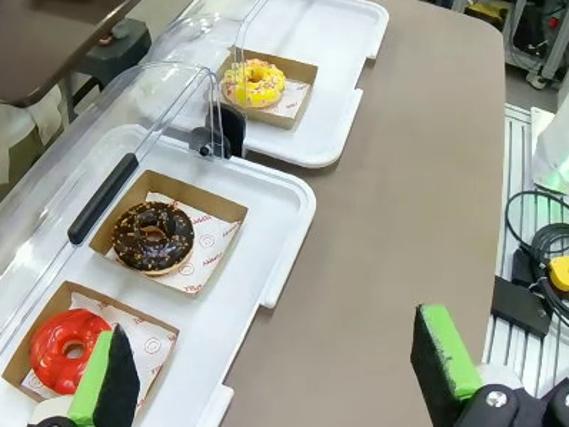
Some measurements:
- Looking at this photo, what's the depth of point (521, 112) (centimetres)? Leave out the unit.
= 105.9
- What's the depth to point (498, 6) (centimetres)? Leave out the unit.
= 250.5
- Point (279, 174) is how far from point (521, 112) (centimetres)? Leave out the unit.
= 69.6
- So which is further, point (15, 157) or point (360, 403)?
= point (15, 157)
